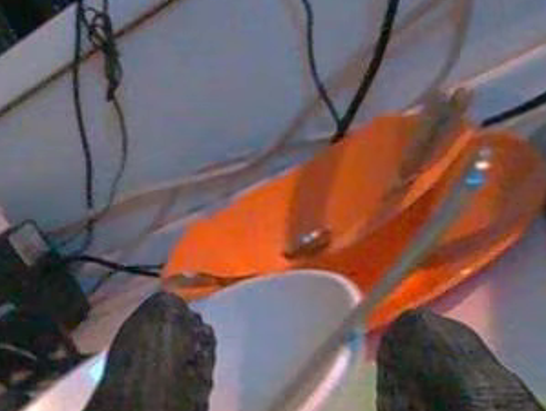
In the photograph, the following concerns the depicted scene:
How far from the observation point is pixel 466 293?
0.355 metres

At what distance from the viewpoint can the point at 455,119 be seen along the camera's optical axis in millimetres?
271

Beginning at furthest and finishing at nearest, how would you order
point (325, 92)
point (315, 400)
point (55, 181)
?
point (55, 181), point (325, 92), point (315, 400)

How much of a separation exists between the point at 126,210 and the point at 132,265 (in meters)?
0.050

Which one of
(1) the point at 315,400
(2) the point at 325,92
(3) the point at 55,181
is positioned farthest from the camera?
(3) the point at 55,181

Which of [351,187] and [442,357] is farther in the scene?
[351,187]

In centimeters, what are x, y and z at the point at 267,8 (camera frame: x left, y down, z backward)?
(0.5, -14.5, -56.6)

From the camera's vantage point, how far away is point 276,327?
0.271 m

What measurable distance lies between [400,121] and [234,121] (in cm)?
18.8

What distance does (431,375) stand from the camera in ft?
0.266

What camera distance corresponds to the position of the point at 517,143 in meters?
0.453

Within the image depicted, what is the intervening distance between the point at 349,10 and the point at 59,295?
341 millimetres

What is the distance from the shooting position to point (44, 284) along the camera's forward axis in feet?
2.085

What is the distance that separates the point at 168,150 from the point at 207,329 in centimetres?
54.3

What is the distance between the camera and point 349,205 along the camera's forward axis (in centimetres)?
47.0

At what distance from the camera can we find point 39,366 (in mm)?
536

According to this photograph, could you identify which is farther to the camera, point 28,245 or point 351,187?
point 28,245

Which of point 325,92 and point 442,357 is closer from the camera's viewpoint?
point 442,357

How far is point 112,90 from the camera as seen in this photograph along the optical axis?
566mm

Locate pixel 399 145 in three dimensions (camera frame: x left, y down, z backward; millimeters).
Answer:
(-75, -35, -455)

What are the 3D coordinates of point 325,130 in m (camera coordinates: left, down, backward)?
(-0.040, -0.057, -0.587)

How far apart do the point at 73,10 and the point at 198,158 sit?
5.99 inches

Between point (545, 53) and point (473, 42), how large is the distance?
50mm
